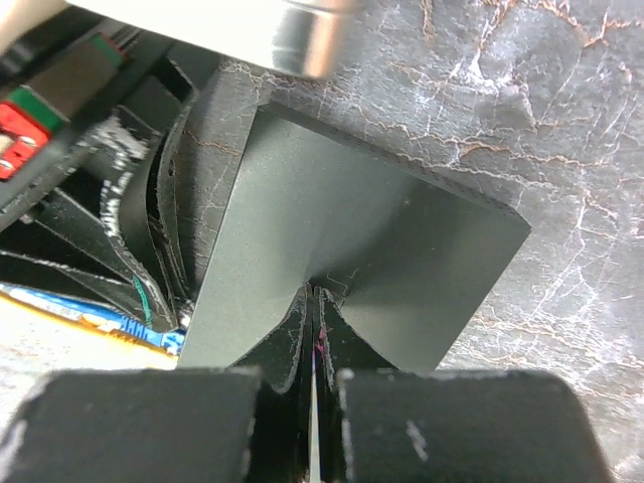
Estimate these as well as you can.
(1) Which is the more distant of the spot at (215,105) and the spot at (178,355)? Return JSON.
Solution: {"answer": "spot at (178,355)"}
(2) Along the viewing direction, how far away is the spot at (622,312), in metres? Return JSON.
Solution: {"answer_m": 0.162}
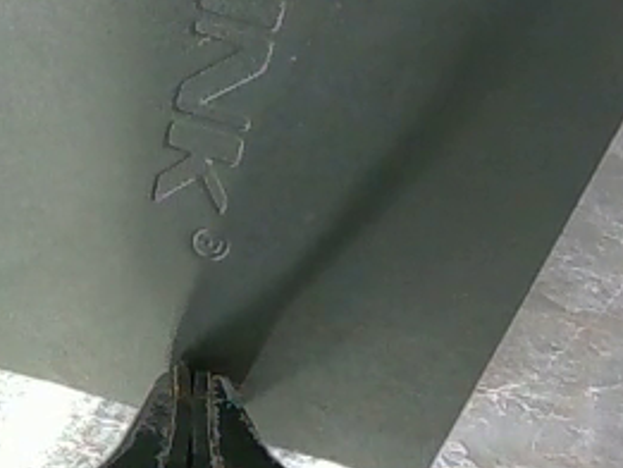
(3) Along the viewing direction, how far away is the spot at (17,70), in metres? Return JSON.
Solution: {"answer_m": 0.122}
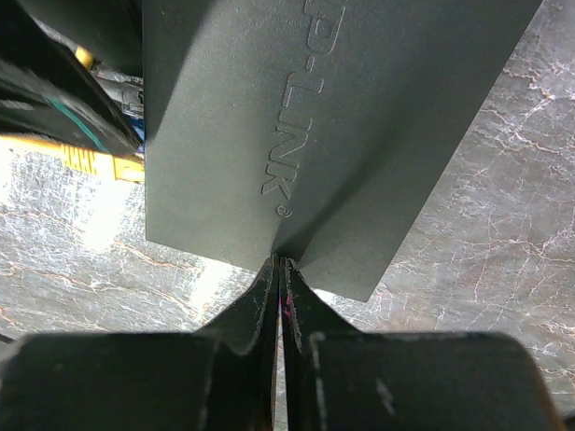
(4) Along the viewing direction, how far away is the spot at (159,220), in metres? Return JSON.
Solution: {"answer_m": 0.147}
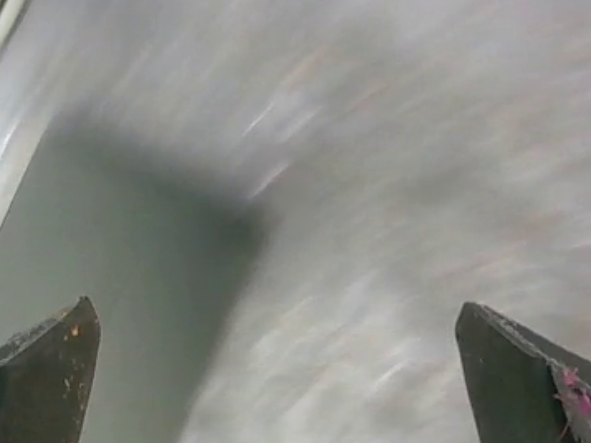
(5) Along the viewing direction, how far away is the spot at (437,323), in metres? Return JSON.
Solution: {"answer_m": 0.325}
